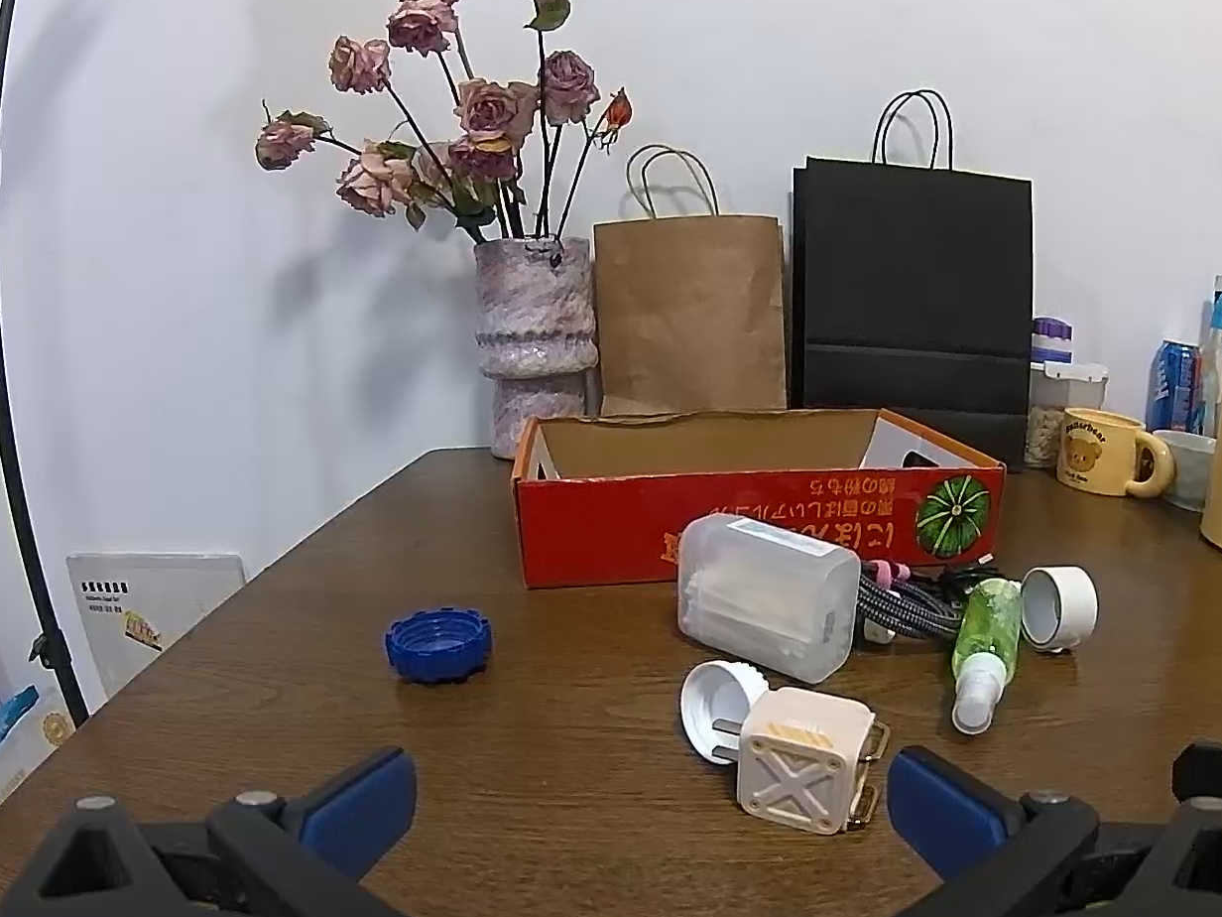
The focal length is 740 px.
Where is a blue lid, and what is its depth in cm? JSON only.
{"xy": [445, 644], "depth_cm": 35.7}
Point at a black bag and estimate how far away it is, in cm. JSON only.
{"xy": [908, 263], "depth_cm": 70.2}
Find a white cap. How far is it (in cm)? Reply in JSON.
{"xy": [980, 685], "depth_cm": 30.1}
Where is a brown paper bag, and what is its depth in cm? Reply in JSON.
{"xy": [687, 290], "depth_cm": 77.8}
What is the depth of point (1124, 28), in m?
0.638
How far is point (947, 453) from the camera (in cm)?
55.4
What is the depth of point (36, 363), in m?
0.906
